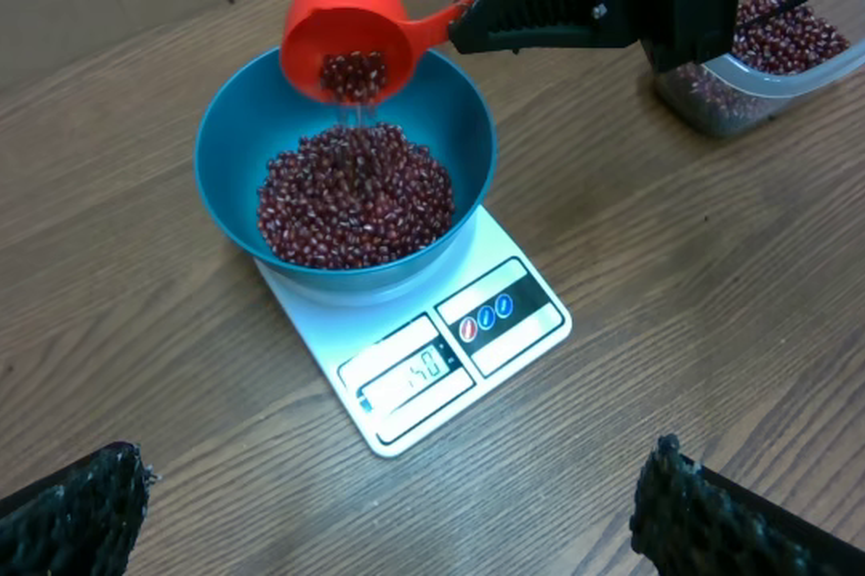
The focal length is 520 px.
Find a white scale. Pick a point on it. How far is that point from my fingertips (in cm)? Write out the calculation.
Where the fingertips would meet: at (393, 473), depth ≈ 9.5 cm
White scale: at (417, 344), depth ≈ 32.7 cm
Ahead = object depth - fingertip depth = 32.7 - 9.5 = 23.2 cm
Right of the fingertips ≈ 1.3 cm
Down from the fingertips ≈ 0.1 cm
Total distance = sqrt(ahead^2 + right^2 + down^2) = sqrt(23.2^2 + 1.3^2 + 0.1^2) = 23.2 cm
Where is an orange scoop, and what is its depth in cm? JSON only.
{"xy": [335, 26], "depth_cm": 23.4}
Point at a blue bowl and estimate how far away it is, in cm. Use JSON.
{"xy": [260, 114], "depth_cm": 33.3}
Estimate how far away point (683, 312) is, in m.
0.355
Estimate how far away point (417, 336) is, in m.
0.328
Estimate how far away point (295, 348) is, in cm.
34.8
